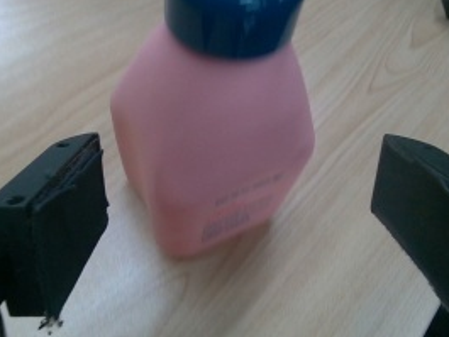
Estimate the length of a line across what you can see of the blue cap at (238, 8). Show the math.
Actual span ~ 3.5 cm
Edges: (165, 8), (299, 8)
Span in the image = 299 - 165 = 134 px
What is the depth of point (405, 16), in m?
0.316
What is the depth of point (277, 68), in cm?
10.8
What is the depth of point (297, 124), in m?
0.126
